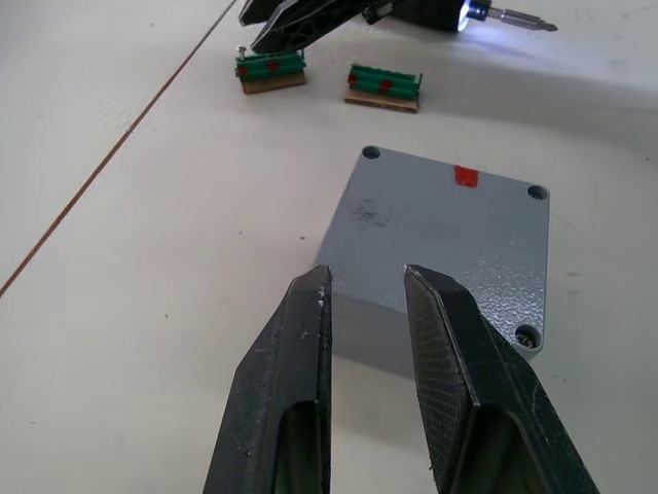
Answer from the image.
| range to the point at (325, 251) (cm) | 14.0 |
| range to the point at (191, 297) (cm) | 19.4 |
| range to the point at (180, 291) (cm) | 19.6 |
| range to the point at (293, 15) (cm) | 24.0 |
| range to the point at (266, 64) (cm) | 26.6 |
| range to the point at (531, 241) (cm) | 14.4 |
